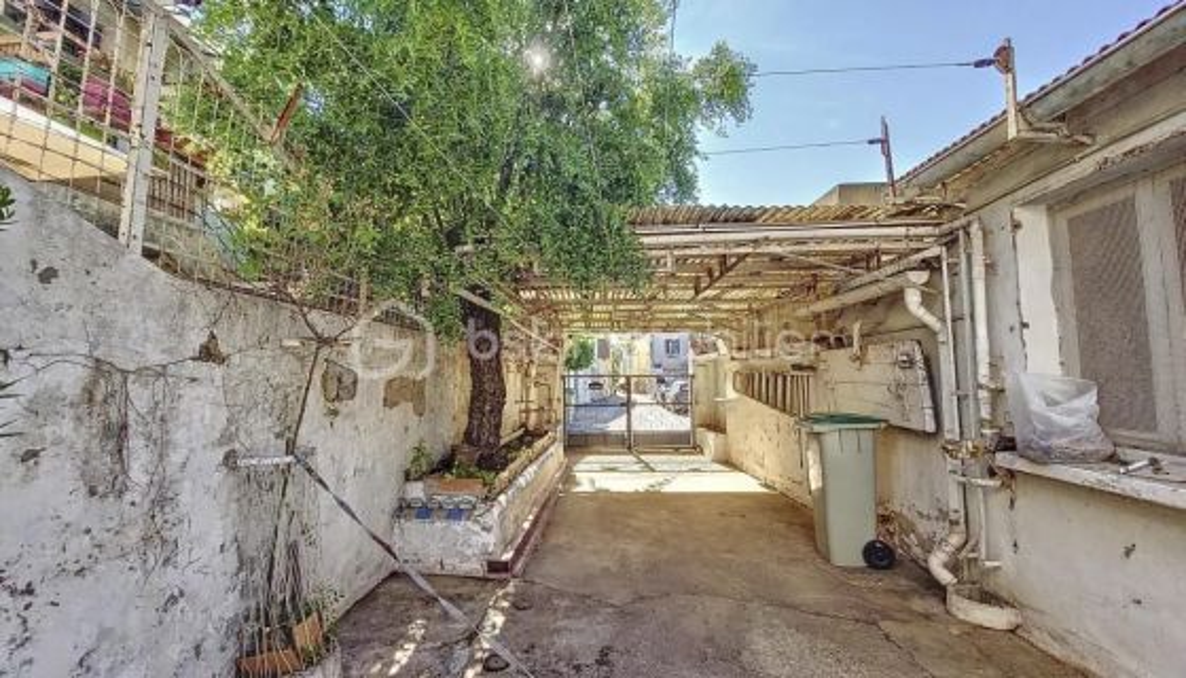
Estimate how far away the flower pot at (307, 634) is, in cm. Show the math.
Opposite edges: (312, 612), (312, 653)
Physical size: about 23.7 cm
Size in the image = 653 - 612 = 41 px
Focal length: about 510 px
Depth = focal length * physical size / size in the image = 510 * 23.7 / 41 = 294.8 cm
